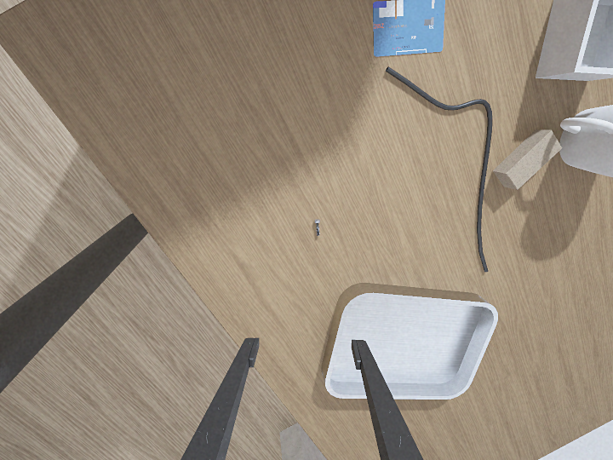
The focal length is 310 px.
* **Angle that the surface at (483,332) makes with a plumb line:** 1°
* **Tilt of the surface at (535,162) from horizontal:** 0°
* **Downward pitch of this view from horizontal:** 69°
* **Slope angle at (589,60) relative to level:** 1°
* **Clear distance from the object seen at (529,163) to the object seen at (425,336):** 6.8 inches
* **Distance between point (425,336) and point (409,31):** 17.2 inches
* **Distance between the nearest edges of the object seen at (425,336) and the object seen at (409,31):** 11.7 inches
